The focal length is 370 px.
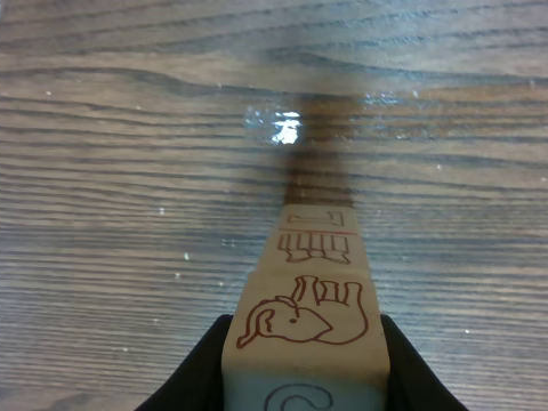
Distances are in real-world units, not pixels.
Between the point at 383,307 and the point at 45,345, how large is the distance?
0.168m

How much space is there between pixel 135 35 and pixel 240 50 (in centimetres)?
4.1

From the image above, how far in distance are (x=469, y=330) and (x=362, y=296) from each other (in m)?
0.104

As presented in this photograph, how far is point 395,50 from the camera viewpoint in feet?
0.437

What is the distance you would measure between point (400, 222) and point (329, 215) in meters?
0.033

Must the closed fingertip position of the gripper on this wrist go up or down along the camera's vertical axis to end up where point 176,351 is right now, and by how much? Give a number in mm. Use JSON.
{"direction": "down", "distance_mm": 37}

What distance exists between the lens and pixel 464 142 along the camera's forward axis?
0.455 ft

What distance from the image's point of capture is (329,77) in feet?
0.455

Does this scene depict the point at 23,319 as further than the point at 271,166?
Yes

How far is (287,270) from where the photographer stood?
0.097m

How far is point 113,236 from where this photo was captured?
16.9 centimetres

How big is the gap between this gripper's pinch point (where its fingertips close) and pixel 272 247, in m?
0.027

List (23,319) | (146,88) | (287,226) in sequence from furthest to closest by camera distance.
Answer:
(23,319) → (146,88) → (287,226)

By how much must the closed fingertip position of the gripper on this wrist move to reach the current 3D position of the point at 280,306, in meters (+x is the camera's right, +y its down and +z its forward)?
(-0.003, -0.011, -0.011)

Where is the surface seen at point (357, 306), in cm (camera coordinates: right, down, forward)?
(1.9, 2.3, 8.3)

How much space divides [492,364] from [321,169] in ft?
0.393

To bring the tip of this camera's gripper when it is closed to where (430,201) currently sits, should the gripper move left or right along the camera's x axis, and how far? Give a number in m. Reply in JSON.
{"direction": "right", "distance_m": 0.059}

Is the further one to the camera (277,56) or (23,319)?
(23,319)

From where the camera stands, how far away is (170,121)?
5.96 inches

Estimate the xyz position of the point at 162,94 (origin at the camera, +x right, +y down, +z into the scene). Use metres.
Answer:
(-0.044, -0.044, 0.149)

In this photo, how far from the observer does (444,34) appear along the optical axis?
129mm

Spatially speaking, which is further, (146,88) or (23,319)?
(23,319)

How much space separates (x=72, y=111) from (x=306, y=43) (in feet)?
0.323

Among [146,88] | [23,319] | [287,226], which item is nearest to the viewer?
[287,226]

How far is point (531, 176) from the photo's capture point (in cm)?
13.9

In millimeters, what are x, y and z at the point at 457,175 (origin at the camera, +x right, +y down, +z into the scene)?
(72, -12, 142)

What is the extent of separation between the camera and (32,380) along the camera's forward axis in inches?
7.83
